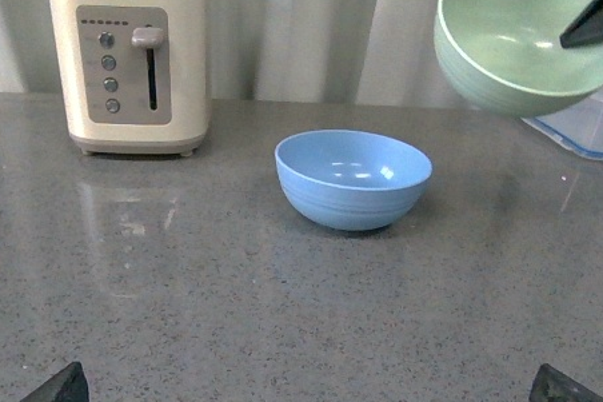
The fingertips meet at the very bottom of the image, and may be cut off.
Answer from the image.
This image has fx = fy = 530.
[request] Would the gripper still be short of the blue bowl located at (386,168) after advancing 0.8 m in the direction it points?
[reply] Nope
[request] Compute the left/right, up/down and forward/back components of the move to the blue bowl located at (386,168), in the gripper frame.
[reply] Right: 115 mm / down: 97 mm / forward: 400 mm
